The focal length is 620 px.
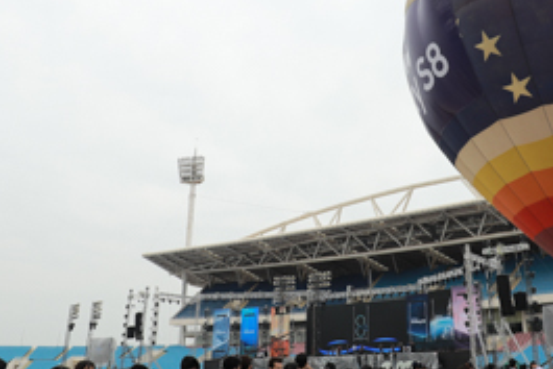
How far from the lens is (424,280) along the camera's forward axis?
51.1 m

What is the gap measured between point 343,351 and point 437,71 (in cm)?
3012

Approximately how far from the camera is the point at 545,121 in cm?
1234

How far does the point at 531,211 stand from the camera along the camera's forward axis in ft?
45.1

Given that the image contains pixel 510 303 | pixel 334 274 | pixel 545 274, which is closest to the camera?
pixel 510 303

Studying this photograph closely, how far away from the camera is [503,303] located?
79.8 ft

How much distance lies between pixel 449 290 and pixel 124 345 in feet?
75.1

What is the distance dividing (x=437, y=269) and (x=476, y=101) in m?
47.6

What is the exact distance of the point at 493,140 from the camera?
13.5 metres

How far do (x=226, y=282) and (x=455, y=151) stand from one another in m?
60.2

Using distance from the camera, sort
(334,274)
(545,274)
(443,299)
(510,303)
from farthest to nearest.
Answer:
(334,274) → (545,274) → (443,299) → (510,303)

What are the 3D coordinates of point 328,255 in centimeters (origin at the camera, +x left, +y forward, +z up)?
(-550, 6201, -693)

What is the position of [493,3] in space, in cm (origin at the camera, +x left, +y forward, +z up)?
(-465, 1256, 387)

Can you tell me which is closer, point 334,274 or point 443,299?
point 443,299

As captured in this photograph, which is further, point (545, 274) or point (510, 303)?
point (545, 274)

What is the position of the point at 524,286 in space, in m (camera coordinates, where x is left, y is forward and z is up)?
(-20.32, 48.99, -8.28)

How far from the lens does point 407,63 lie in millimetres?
15552

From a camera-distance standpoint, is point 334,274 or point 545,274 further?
point 334,274

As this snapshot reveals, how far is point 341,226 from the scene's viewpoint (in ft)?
187

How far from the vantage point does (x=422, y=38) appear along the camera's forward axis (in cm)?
1429

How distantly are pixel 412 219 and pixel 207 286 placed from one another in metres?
30.5

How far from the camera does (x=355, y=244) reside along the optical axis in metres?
59.4

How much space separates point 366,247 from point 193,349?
23.0 meters
